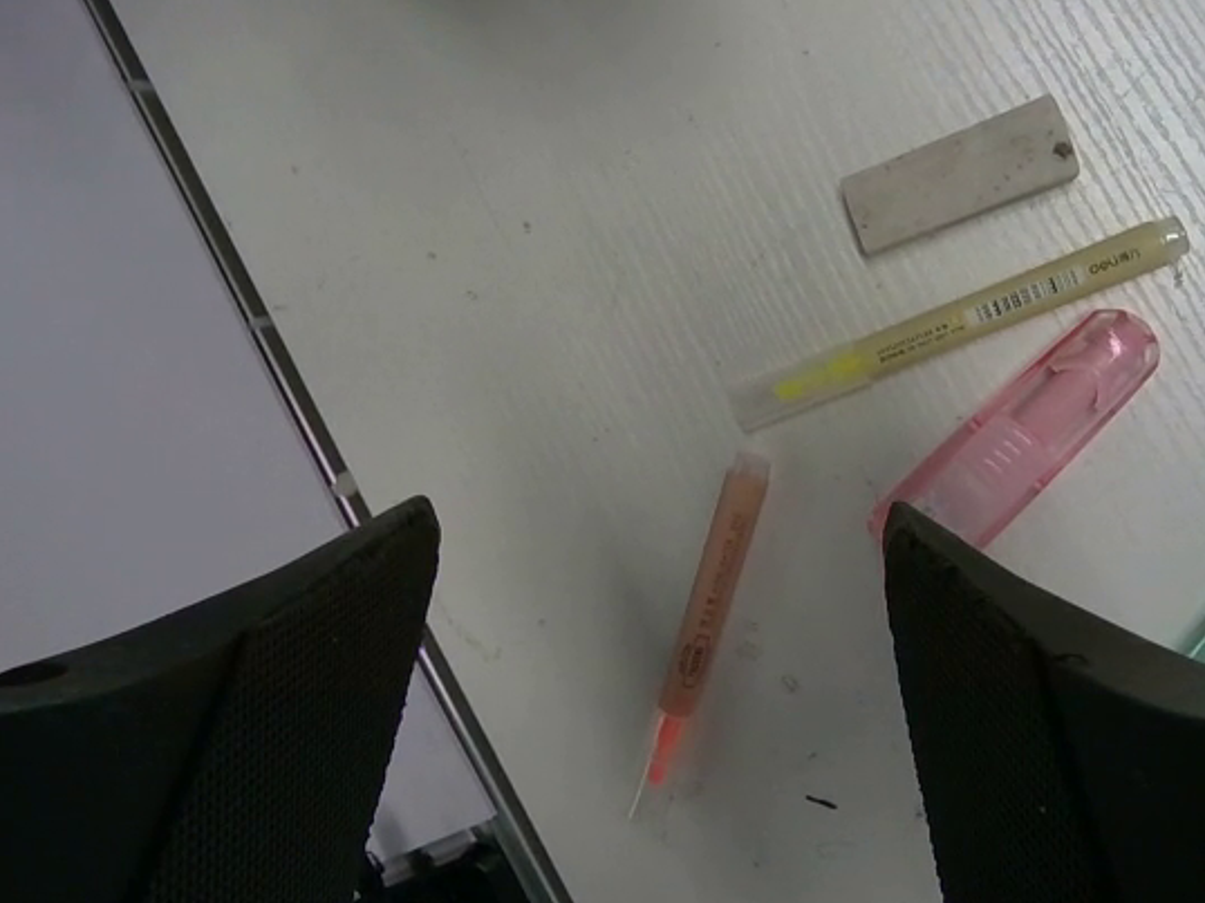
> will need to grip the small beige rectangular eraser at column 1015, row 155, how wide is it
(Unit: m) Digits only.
0.020
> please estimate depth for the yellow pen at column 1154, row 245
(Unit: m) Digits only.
0.204
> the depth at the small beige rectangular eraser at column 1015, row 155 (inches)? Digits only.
8.3
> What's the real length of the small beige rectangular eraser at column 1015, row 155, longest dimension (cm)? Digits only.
5.4
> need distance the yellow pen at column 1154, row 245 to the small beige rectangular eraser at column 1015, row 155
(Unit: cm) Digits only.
3.9
